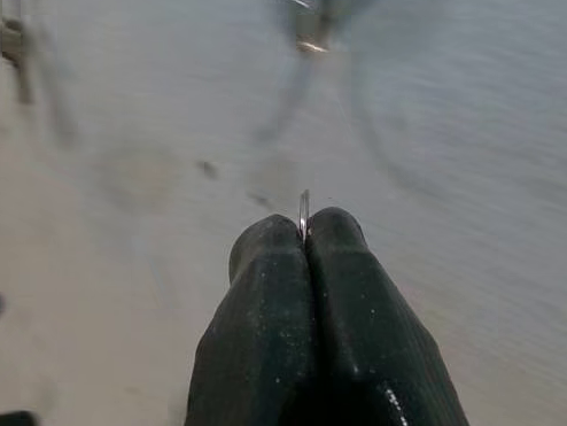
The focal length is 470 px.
(1) What's the range from the camera to the point at (265,255)?
Solution: 7cm.
(2) So which is further, the point at (311,301) or the point at (36,56)?
Solution: The point at (36,56).
(3) Tell me: the point at (68,86) or the point at (227,327), which is nearer the camera?
Solution: The point at (227,327).
(4) Estimate the distance from the camera to the point at (396,123).
Solution: 14cm.
(5) what is distance of the point at (235,252) to the camera
Solution: 9cm.
